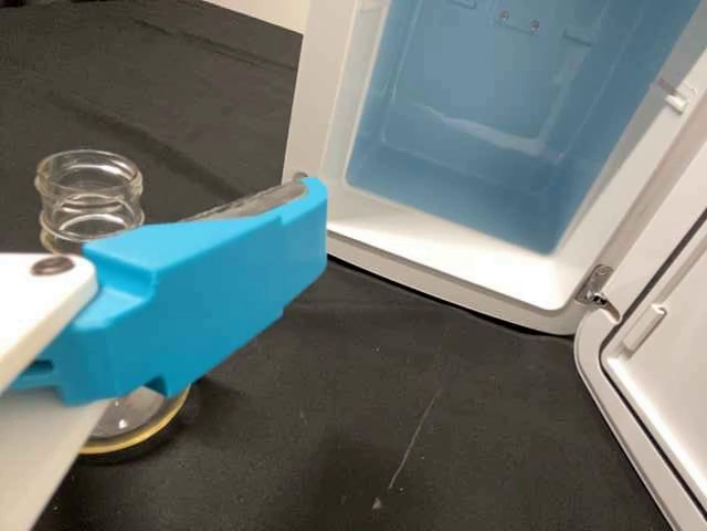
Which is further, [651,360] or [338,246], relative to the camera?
[338,246]

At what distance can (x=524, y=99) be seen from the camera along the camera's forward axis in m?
0.460

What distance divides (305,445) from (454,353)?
5.67 inches

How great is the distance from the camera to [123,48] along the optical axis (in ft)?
2.332

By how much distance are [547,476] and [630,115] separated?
10.61 inches

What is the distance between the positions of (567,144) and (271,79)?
0.458 metres

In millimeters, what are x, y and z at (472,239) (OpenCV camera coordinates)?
(105, -21, 426)

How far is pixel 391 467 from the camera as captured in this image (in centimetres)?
26.0

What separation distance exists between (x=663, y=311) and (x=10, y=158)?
52.1 centimetres

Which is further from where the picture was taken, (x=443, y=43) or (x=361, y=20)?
(x=443, y=43)

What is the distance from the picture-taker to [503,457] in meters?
0.286

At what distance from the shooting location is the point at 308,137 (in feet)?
1.221

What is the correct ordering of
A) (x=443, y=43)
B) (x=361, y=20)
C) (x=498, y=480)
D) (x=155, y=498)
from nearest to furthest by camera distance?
1. (x=155, y=498)
2. (x=498, y=480)
3. (x=361, y=20)
4. (x=443, y=43)

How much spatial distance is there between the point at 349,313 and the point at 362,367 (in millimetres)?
57

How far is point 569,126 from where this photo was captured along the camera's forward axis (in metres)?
0.462

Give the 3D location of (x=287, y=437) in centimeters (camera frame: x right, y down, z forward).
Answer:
(-3.6, 9.4, 26.0)

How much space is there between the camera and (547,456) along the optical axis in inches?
11.61

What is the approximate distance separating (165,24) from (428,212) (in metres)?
0.683

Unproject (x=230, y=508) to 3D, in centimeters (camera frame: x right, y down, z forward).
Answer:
(-5.6, 11.1, 22.1)

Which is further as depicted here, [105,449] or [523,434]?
[523,434]

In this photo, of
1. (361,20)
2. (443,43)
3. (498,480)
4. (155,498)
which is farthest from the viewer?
(443,43)

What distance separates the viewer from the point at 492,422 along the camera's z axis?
308 mm

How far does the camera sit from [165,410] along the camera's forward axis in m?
0.246
